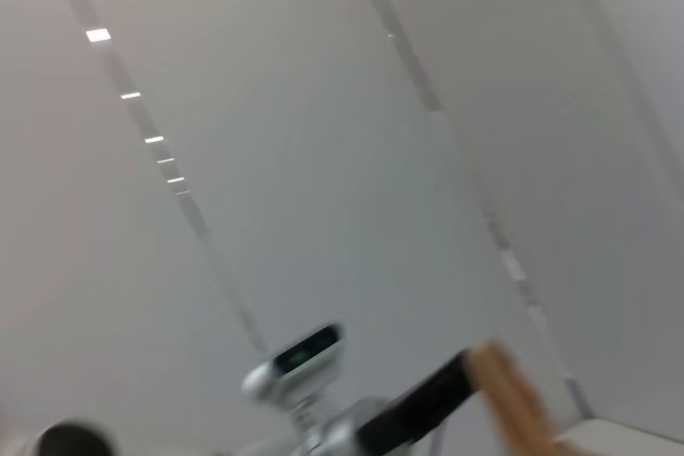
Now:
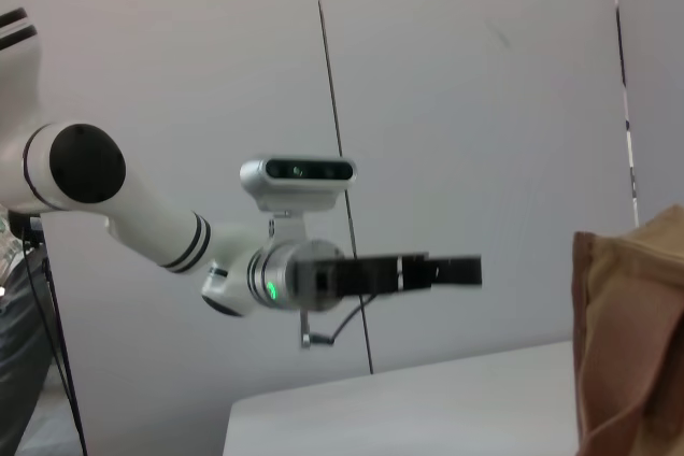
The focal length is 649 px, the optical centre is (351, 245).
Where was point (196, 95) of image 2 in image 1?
[120, 335]
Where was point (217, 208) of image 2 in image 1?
[167, 433]
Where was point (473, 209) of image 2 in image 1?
[406, 356]
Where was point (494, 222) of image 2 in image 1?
[428, 362]
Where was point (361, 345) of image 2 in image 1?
out of view
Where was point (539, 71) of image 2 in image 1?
[425, 219]
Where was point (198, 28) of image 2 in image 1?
[107, 275]
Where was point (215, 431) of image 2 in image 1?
out of view
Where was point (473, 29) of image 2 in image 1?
[357, 201]
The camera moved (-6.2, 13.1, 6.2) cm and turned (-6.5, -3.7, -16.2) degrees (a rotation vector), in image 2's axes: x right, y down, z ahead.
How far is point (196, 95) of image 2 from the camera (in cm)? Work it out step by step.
Same point in image 1: (120, 335)
Lens distortion: small
Corrected for the turn = (120, 335) rotated by (6.5, 3.7, 16.2) degrees = (161, 200)
Disparity in y = 200 − 95 = 105 px
Pixels from centre = 200 − 245 = -45 px
Depth = (focal length × move down − pixels from centre × move ahead) / disparity = (649 × 13.1 − (-45) × 6.2) / 105 = (8501.9 − (-279)) / 105 = 8780.9 / 105 = 83.6 cm
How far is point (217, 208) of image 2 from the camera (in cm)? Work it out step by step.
Same point in image 1: (167, 433)
Lens distortion: small
Corrected for the turn = (167, 433) rotated by (6.5, 3.7, 16.2) degrees = (181, 304)
Disparity in y = 304 − 208 = 96 px
Pixels from centre = 304 − 245 = 59 px
Depth = (focal length × move down − pixels from centre × move ahead) / disparity = (649 × 13.1 − 59 × 6.2) / 96 = (8501.9 − 365.8) / 96 = 8136.1 / 96 = 84.8 cm
